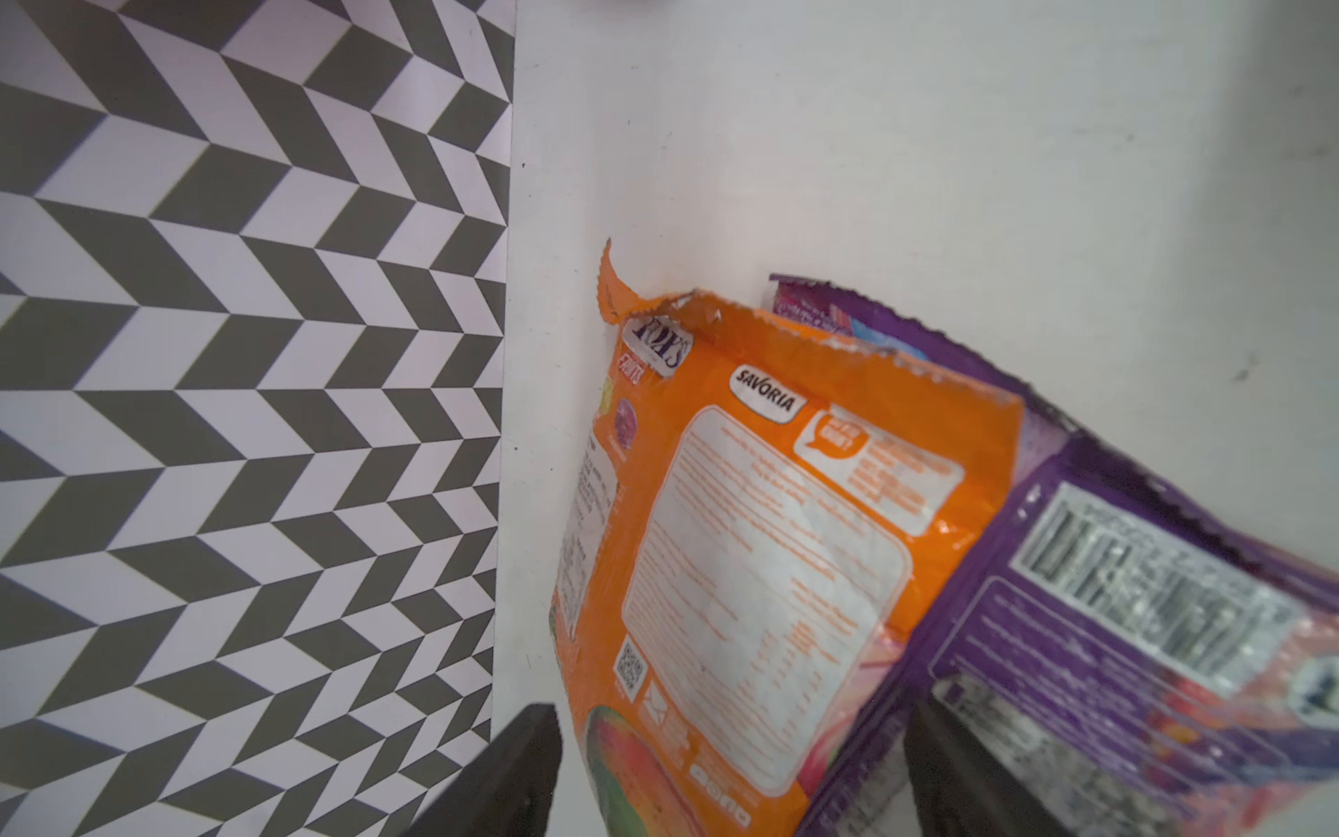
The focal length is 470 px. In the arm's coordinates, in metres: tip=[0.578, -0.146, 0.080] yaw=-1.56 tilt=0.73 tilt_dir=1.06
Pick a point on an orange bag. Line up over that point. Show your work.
Orange bag: at (792, 483)
Where the gripper would land: (712, 707)
Error right in the picture ≈ 0.013 m
Error up in the picture ≈ 0.044 m
Picture right, in the arm's axes = (cos(yaw), sin(yaw)) = (cos(-1.56), sin(-1.56)) = (0.011, -1.000)
Picture up, in the arm's axes = (-sin(yaw), cos(yaw)) = (1.000, 0.011)
Move = error right × picture right + error up × picture up = 0.013 × (0.011, -1.000) + 0.044 × (1.000, 0.011) = (0.044, -0.013) m
New position = tip + move = (0.578, -0.146) + (0.044, -0.013) = (0.622, -0.159) m
Distance to move = √(0.044² + (-0.013)²) = 0.046 m
Lined up already (within 0.02 m)? 0.046 ≥ 0.02, so no
